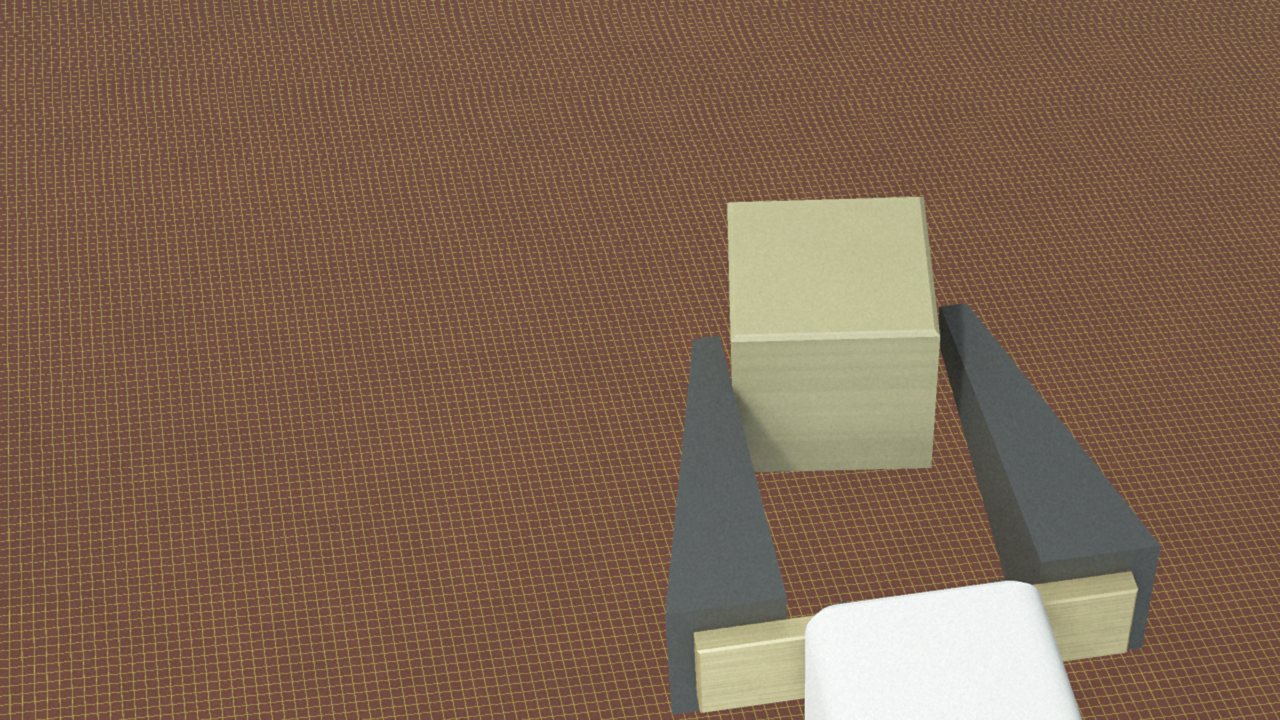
Query: Looking at this photo, would you say the cube at (833, 333) is nearer to the camera than the point at (425, 592)? True or false?
Result: True.
Query: In this photo, does the point at (984, 79) lie less than 120 inches from the point the shot was taken from? True or false?
Result: True.
Query: Let me know the depth of the point at (812, 411). A rough figure will do.
Result: Approximately 22 inches.
Query: Please tell me the depth of the point at (1115, 707) as seen from the camera. A rough figure will do.
Result: About 68 inches from the camera.
Query: please estimate depth for the point at (1109, 181)
A rough figure will do.
Result: Around 89 inches.
